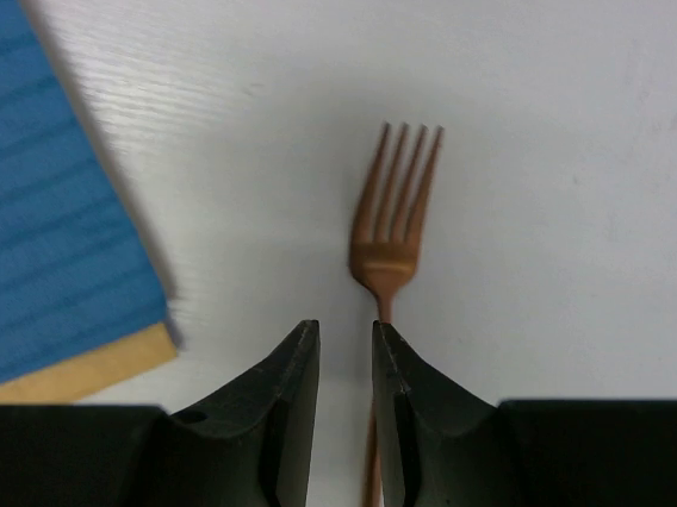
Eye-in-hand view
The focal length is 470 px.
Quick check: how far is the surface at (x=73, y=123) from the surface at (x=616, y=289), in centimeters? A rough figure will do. approx. 21 cm
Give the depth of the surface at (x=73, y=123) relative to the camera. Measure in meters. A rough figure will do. approx. 0.13 m
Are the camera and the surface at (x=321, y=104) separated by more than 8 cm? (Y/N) Y
